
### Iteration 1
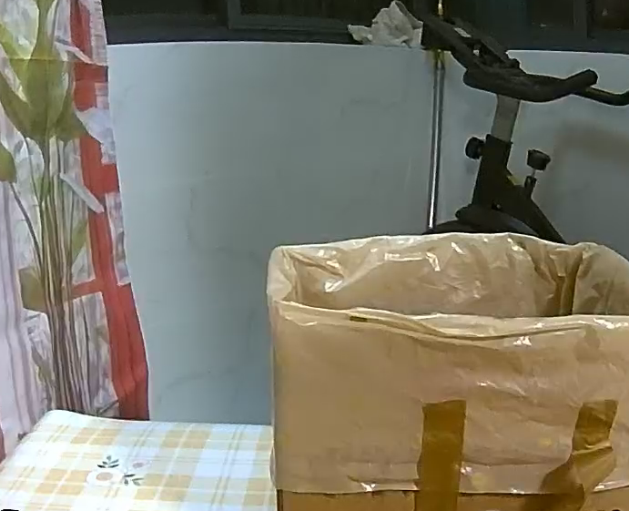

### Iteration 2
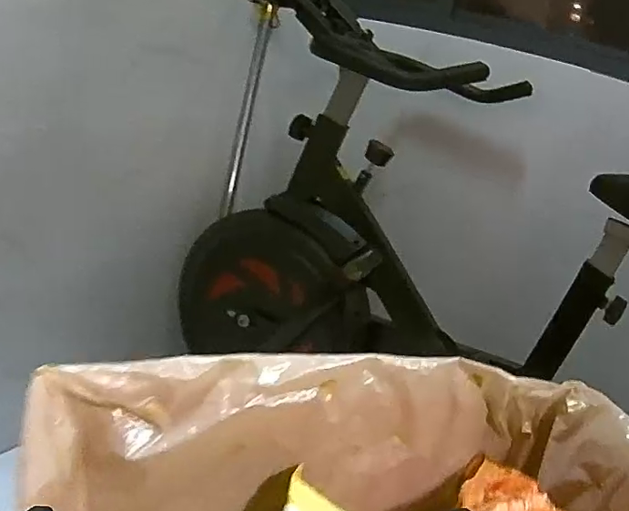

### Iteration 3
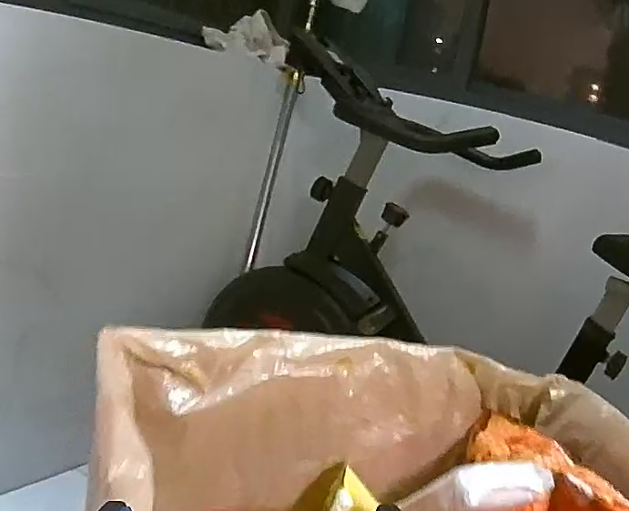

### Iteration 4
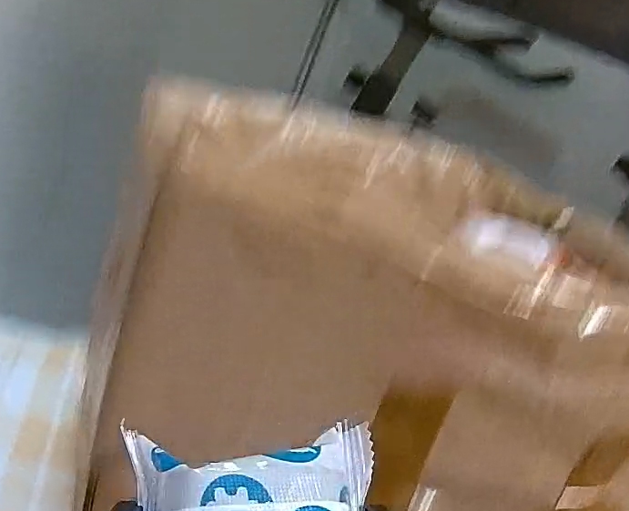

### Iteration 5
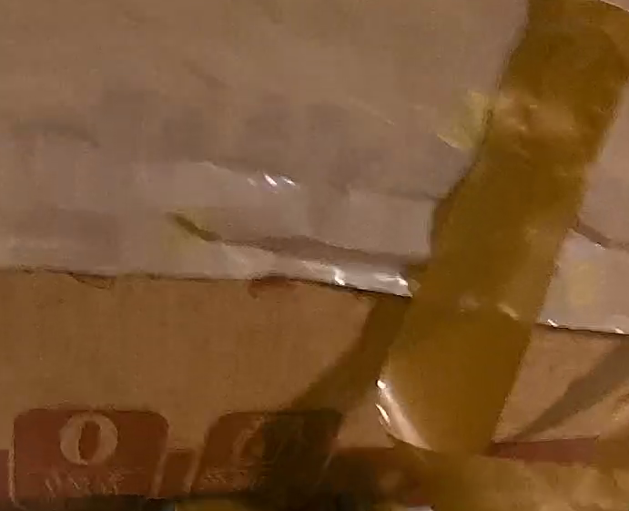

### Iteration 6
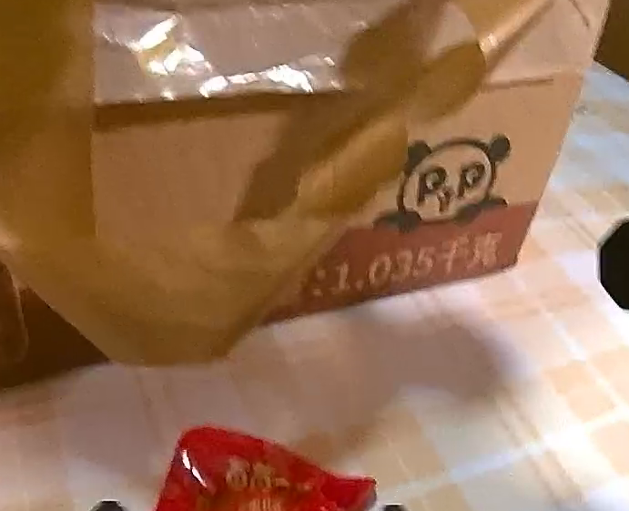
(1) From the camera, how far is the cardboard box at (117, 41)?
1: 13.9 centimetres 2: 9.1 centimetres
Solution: 1
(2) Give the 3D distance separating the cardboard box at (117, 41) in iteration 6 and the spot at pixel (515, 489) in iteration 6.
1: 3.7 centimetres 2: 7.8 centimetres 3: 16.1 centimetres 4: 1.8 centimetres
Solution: 3
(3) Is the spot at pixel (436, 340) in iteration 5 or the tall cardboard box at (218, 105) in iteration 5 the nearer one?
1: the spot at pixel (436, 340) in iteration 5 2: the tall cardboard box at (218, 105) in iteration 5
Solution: 2
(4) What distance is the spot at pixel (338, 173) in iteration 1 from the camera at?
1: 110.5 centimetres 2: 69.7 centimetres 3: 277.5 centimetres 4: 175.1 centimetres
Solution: 4
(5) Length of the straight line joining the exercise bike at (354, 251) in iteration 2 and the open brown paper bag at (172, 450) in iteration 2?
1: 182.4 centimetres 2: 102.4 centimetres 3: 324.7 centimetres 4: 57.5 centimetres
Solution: 2
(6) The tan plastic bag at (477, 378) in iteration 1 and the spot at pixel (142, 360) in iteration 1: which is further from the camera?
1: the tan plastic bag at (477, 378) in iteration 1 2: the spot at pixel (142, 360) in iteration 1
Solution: 2
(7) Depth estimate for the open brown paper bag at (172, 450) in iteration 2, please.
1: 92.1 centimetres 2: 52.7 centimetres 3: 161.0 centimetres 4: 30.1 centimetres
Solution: 4
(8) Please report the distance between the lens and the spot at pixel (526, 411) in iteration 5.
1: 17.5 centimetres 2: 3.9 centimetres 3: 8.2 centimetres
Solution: 1
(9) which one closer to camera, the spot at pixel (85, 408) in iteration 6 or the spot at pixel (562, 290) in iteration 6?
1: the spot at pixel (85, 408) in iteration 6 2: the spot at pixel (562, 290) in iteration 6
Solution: 1
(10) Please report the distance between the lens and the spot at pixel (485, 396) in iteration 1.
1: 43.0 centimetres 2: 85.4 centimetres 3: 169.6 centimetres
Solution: 1
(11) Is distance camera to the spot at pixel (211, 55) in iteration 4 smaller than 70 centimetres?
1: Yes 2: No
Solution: 2
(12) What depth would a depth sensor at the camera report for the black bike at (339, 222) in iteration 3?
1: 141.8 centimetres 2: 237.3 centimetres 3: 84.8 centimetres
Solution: 1
